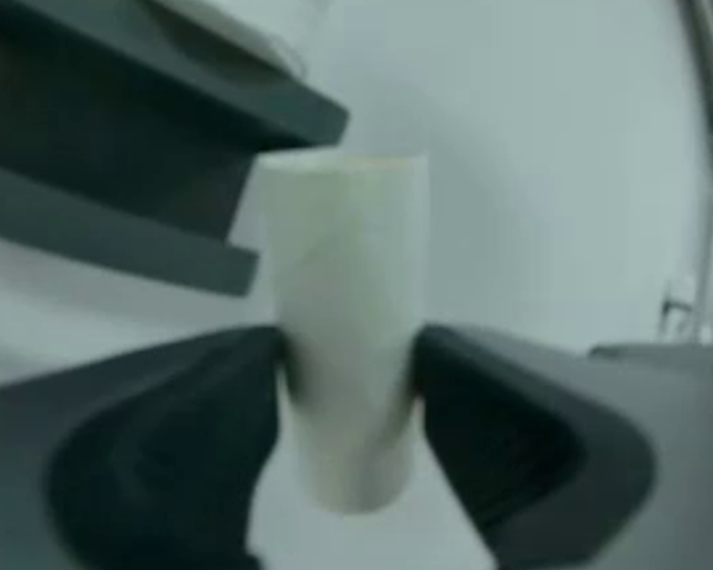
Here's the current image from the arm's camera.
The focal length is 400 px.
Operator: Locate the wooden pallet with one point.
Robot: not in this picture
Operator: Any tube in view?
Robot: yes
